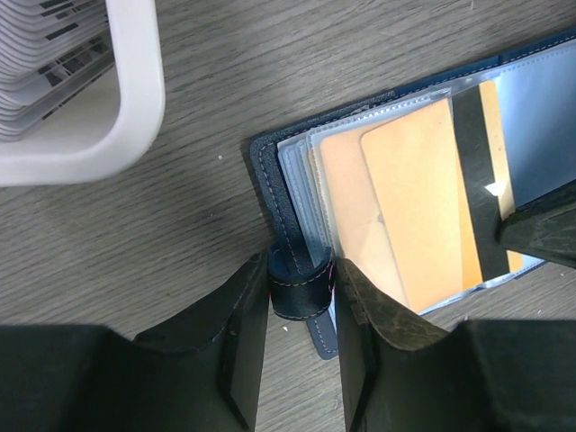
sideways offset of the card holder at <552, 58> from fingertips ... right: 0.10 m
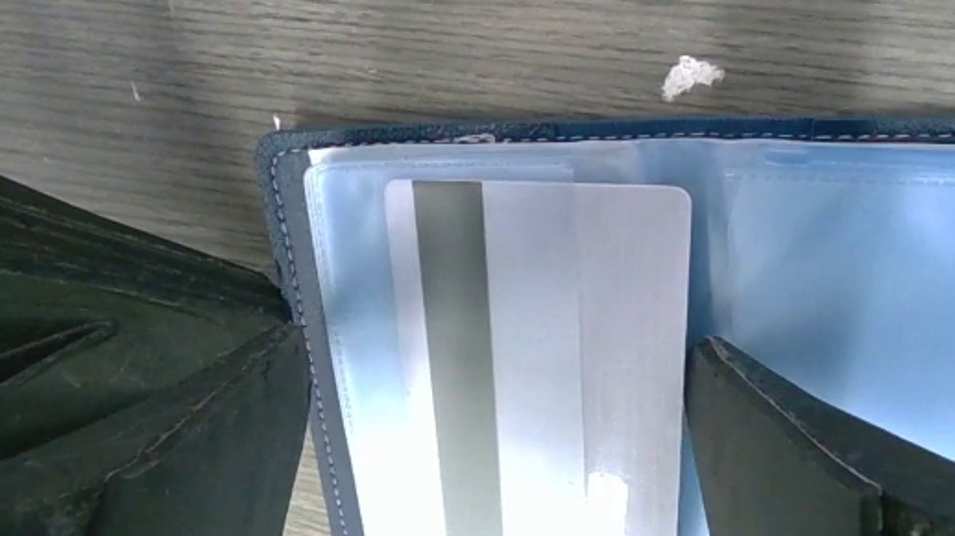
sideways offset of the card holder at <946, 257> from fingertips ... right: 0.07 m
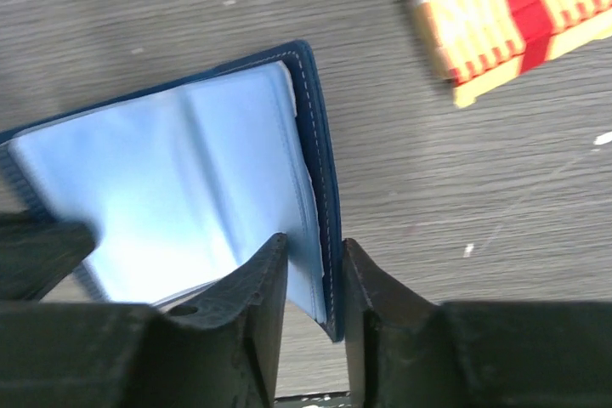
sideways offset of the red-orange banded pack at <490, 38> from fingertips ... right: 0.06 m
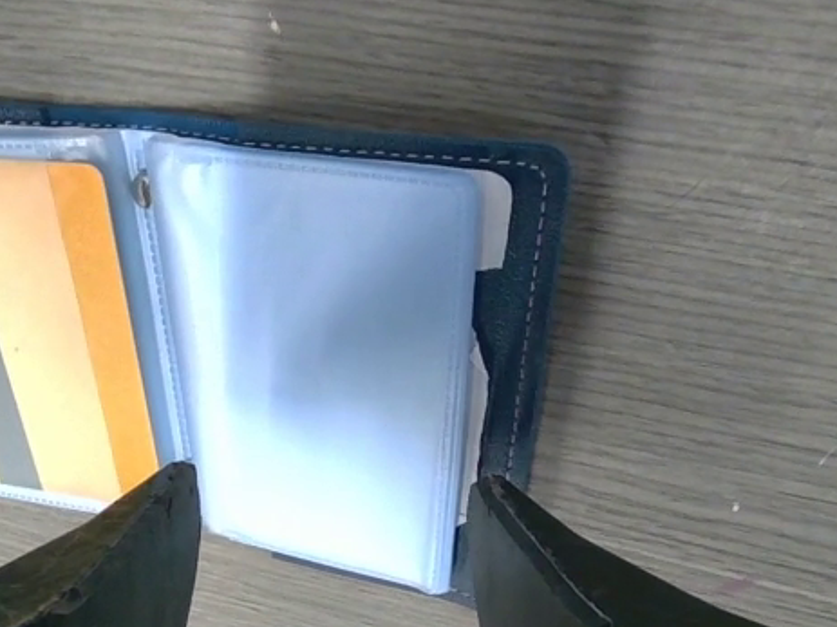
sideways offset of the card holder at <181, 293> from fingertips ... left: 0.03 m
